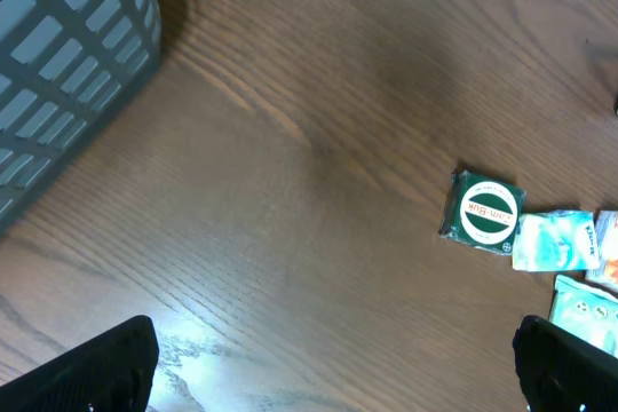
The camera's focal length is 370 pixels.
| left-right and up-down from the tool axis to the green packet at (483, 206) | right by 13.5 cm, down by 7.3 cm |
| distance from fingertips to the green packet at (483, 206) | 27.4 cm |
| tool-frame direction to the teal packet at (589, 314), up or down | down |
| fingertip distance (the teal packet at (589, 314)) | 35.4 cm |
